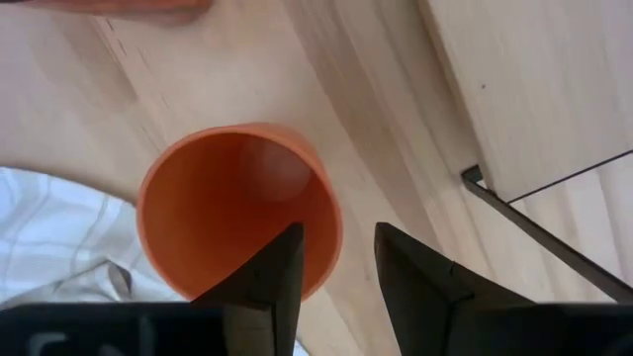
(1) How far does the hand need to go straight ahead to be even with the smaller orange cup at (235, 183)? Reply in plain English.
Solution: Still 4 inches.
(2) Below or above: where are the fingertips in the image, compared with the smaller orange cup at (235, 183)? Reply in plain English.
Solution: In the image, the fingertips are below the smaller orange cup at (235, 183).
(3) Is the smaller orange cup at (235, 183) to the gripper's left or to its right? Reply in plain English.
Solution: That's left.
